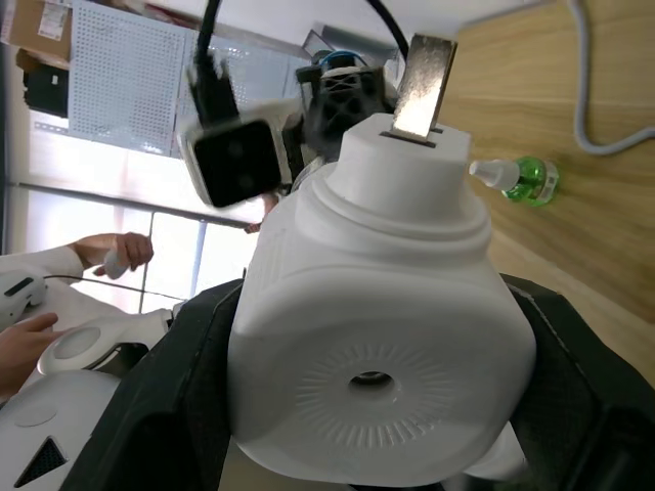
Prompt: How far is the surface at (601, 121) from me, looking through this camera? Give it in mm. A rough figure will do.
Response: 333

Prompt: For this image, is the camera closer to the surface at (460, 437) or not, when compared with the surface at (591, 219)?
Response: yes

Prompt: Please compute the straight-line distance between the surface at (556, 129) and the surface at (630, 372). Give it in mm. A rough figure will do.
Response: 391

Prompt: What's the depth of the surface at (630, 372) in this frame? Give it in mm. A rough figure will do.
Response: 61

Prompt: Estimate how far from the lens the surface at (64, 55) is. Give it in mm. A rough figure will do.
Response: 1195

Prompt: Please compute the straight-line distance between the surface at (601, 121) and the surface at (299, 16). Give it in mm. A rough figure will do.
Response: 796

Prompt: please estimate depth for the surface at (556, 129)
Give it in mm. A rough figure will do.
Response: 383

